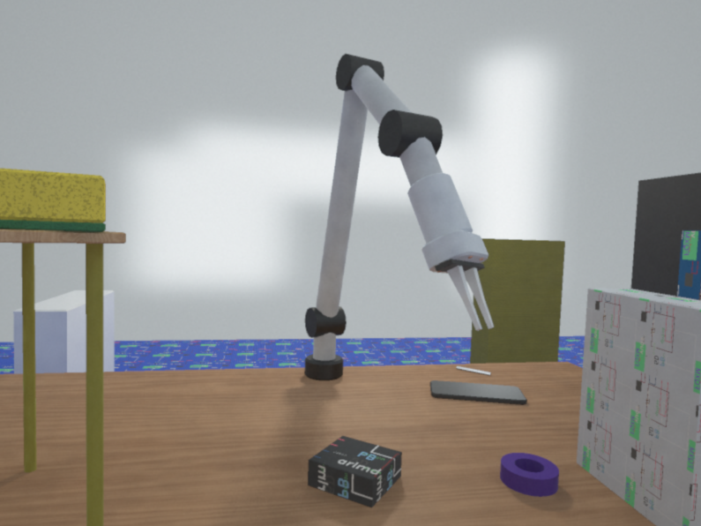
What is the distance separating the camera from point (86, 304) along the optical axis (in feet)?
1.13

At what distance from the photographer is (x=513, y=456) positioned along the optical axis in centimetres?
55.5

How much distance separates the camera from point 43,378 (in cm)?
83.7

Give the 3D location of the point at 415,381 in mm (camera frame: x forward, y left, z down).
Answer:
(887, -123, 223)

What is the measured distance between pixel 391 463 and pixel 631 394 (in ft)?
0.86

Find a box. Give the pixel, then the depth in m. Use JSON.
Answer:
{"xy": [354, 470], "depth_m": 0.488}

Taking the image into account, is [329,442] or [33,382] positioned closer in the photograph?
[33,382]

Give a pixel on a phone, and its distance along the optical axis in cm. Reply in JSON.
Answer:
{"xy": [477, 392], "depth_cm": 81.3}

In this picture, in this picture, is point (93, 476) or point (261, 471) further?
point (261, 471)

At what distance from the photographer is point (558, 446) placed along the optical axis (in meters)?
0.63

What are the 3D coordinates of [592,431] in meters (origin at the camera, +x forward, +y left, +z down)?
(0.556, -0.285, 0.198)

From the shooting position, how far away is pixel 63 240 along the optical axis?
0.31m

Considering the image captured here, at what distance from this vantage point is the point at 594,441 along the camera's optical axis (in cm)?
55.1

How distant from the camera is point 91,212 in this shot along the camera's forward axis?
0.31m

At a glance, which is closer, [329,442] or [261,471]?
[261,471]

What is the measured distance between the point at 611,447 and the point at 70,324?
1365 mm

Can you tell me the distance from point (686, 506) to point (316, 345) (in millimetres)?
592

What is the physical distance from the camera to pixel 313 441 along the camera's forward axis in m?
0.62

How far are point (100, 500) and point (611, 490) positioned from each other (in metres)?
0.51
